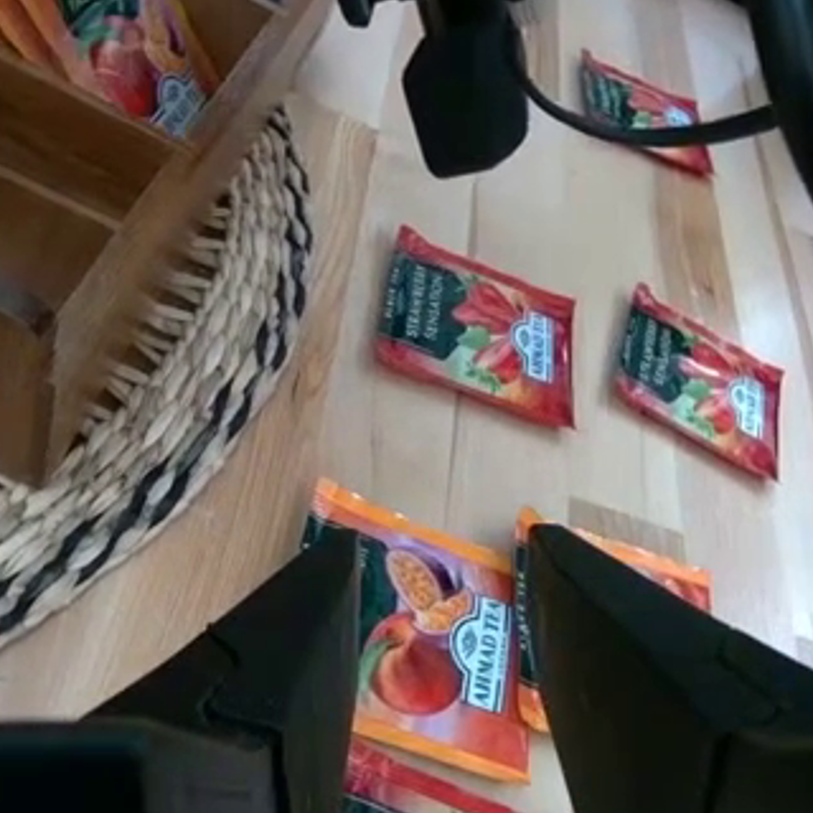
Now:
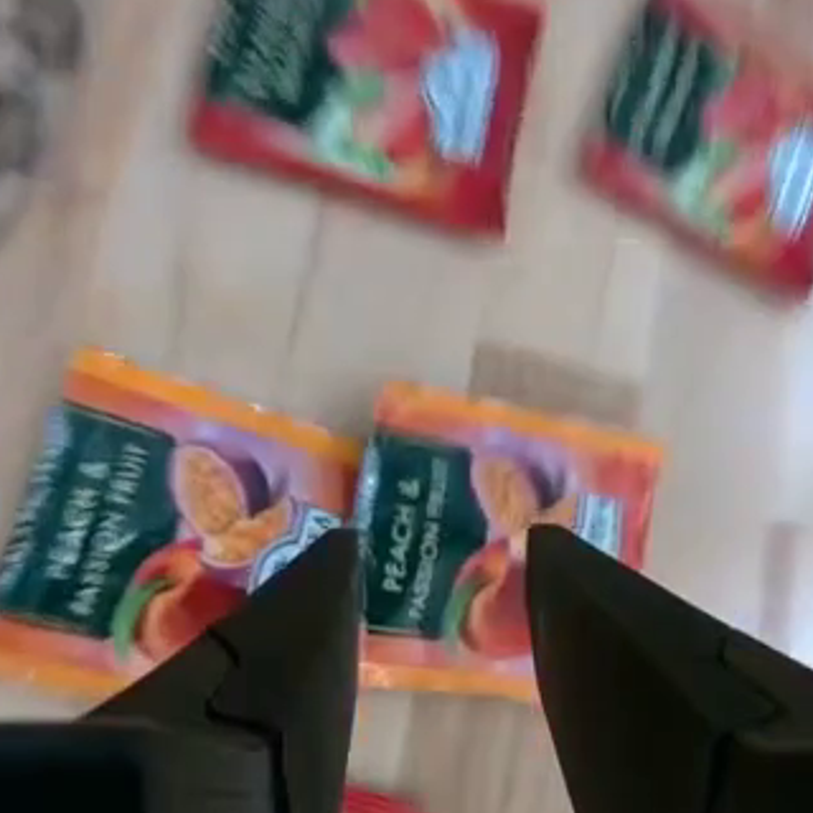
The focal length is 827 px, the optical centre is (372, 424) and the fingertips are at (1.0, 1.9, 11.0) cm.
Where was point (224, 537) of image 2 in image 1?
[429, 612]
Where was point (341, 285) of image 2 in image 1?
[477, 456]
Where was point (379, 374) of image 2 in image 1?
[512, 513]
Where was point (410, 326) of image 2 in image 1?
[524, 485]
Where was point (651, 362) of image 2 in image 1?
[684, 519]
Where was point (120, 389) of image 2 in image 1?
[345, 509]
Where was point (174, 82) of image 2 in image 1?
[357, 329]
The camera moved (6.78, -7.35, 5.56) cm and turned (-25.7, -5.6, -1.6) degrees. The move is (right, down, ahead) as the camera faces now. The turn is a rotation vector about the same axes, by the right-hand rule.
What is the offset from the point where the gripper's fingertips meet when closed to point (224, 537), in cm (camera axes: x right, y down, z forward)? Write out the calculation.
In image 1: (429, 612)
Lens distortion: small
With the camera's turn undone = (429, 612) rotated by (25.7, 5.6, 1.6) degrees = (512, 237)
Disparity in y = 237 - 537 = -300 px
Pixels from centre = 237 - 424 = -187 px
Depth = (focal length * move down - pixels from centre * move ahead) / disparity = (827 * (-7.35) - (-187) * 5.56) / (-300) = (-6078.45 - (-1039.72)) / (-300) = -5038.73 / (-300) = 16.8 cm
Right of the camera = (x - centre x) * depth / focal length = (224 - 372) * 16.8 / 827 = -3.0 cm
Down from the camera = (y - centre y) * depth / focal length = (537 - 424) * 16.8 / 827 = 2.3 cm
Offset = (right, down, depth) - fingertips = (-3.0, 2.3, 16.8) - (1.0, 1.9, 11.0) = (-4.0, 0.4, 5.8) cm
Between the fingers? no
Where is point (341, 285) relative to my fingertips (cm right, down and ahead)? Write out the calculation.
In image 1: (477, 456)
Lens distortion: small
With the camera's turn undone = (477, 456) rotated by (25.7, 5.6, 1.6) degrees = (580, 66)
Disparity in x = 580 - 341 = 239 px
Pixels from centre = 580 - 372 = 208 px
Depth = (focal length * move right - pixels from centre * move ahead) / disparity = (827 * 6.78 - 208 * 5.56) / 239 = (5607.06 - 1156.48) / 239 = 4450.58 / 239 = 18.6 cm
Right of the camera = (x - centre x) * depth / focal length = (341 - 372) * 18.6 / 827 = -0.7 cm
Down from the camera = (y - centre y) * depth / focal length = (285 - 424) * 18.6 / 827 = -3.1 cm
Offset = (right, down, depth) - fingertips = (-0.7, -3.1, 18.6) - (1.0, 1.9, 11.0) = (-1.7, -5.0, 7.6) cm
Between the fingers? no
